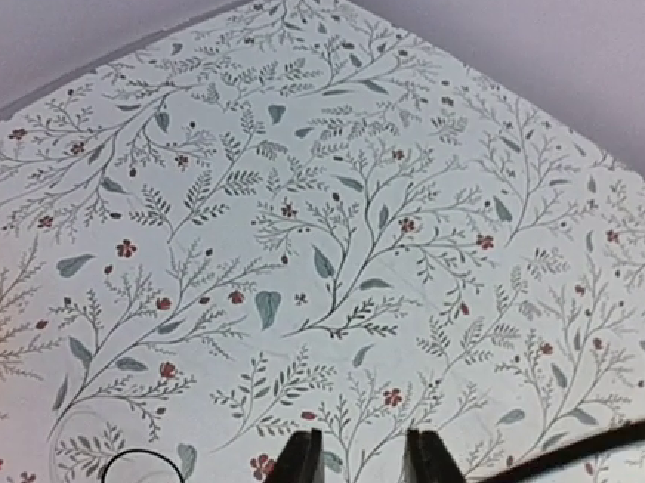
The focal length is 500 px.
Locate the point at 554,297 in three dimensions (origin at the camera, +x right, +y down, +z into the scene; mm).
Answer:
(208, 54, 421)

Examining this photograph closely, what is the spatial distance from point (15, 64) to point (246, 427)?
0.444 meters

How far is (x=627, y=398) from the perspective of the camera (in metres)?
0.366

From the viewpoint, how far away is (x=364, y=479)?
0.311m

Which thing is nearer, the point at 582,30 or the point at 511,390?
the point at 511,390

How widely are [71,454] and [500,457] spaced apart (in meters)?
0.296

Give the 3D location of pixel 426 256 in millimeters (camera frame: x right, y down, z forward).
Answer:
(90, 13, 430)

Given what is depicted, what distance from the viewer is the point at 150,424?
0.313 metres

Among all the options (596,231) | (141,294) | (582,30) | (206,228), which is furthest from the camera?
(582,30)

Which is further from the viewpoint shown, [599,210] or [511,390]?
[599,210]

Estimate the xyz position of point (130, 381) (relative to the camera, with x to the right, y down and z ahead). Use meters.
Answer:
(-0.134, 0.099, 0.328)

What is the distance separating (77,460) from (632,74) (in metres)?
0.714

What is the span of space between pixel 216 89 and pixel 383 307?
30.0cm

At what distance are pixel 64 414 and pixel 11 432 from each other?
0.043 meters

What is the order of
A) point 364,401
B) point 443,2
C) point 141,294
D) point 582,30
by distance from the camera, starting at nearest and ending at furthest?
point 364,401 < point 141,294 < point 582,30 < point 443,2

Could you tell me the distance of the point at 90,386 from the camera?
12.59 inches

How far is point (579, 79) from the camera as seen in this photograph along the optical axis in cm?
59.7

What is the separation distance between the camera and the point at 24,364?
0.318 m

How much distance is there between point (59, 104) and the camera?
47.5cm

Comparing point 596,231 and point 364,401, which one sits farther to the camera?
point 596,231

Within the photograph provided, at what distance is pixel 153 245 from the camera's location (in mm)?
395

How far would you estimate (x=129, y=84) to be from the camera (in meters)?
0.507

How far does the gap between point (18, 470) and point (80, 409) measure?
6.4 centimetres
